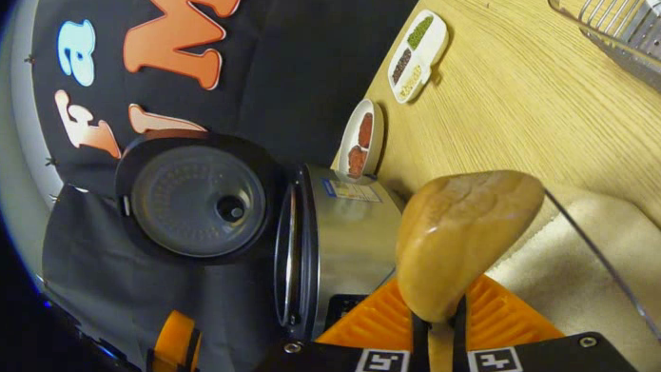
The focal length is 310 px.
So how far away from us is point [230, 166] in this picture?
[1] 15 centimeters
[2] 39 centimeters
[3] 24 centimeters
[2]
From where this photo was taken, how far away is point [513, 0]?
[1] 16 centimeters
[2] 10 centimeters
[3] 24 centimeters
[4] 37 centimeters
[3]
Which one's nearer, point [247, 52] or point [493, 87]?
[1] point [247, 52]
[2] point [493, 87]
[2]
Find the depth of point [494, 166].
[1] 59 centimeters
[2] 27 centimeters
[2]
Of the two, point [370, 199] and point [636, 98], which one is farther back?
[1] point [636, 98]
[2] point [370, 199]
[2]
